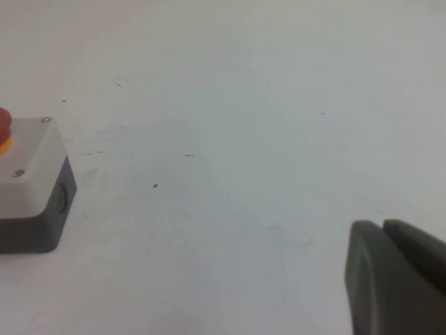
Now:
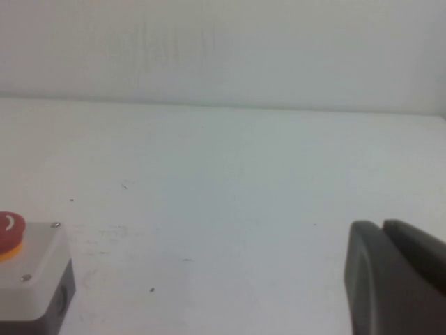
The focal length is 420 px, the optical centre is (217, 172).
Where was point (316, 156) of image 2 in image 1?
[324, 45]
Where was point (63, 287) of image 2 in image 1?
[63, 185]
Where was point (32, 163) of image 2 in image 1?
[18, 64]
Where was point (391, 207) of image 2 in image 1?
[404, 94]
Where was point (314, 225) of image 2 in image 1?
[322, 116]
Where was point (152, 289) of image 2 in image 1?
[154, 185]
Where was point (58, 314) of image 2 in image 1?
[60, 211]
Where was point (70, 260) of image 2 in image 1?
[66, 157]
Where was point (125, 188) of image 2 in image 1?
[120, 86]
